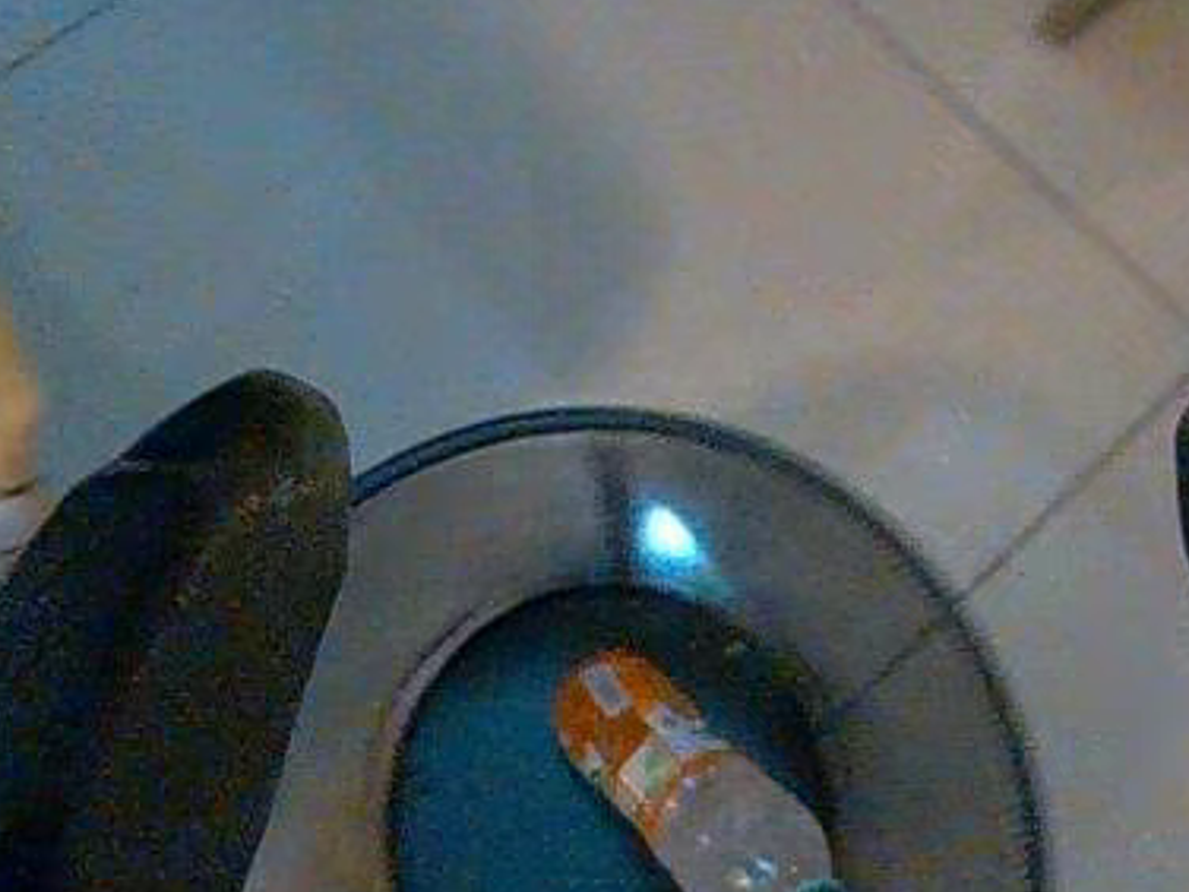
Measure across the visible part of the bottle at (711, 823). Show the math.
Real span ≈ 5.3 cm
Endpoints: (666, 869), (762, 773)
Span in pixels = sqrt((762 - 666)^2 + (869 - 773)^2) = 136 px
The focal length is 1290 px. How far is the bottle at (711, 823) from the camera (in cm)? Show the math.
Distance = focal length * real span / span in pixels = 1290 * 5.3 / 136 = 50.3 cm
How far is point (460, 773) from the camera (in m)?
0.60
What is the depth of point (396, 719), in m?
0.61
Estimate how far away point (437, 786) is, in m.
0.61
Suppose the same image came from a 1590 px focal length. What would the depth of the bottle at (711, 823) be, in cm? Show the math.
Distance = focal length * real span / span in pixels = 1590 * 5.3 / 136 = 62.0 cm
